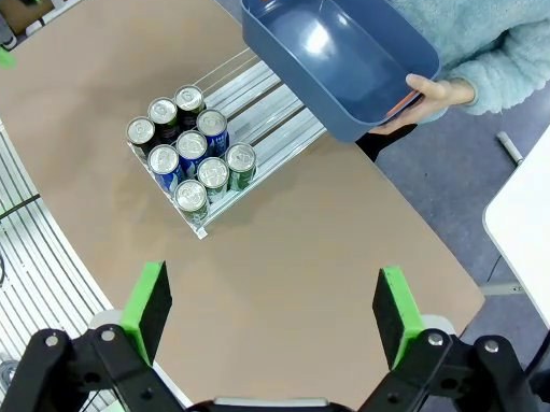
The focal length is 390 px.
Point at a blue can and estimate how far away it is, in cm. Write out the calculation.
Pixel: (163, 160)
Opposite edges: (154, 174), (179, 162)
Apparent span = √((179 − 154)² + (174 − 162)²) = 28 px
Actual span ≈ 4.6 cm
Depth = focal length × actual span / apparent span = 390 × 4.6 / 28 = 64.1 cm
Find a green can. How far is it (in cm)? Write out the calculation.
Pixel: (241, 158)
Opposite edges: (228, 167), (255, 167)
Apparent span = 255 − 228 = 27 px
Actual span ≈ 4.4 cm
Depth = focal length × actual span / apparent span = 390 × 4.4 / 27 = 63.6 cm
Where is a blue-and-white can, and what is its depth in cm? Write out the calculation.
Pixel: (192, 145)
Opposite edges: (179, 154), (206, 154)
Apparent span = 206 − 179 = 27 px
Actual span ≈ 4.4 cm
Depth = focal length × actual span / apparent span = 390 × 4.4 / 27 = 63.6 cm
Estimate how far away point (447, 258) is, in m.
0.754
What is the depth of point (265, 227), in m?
0.743
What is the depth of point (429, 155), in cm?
182.2
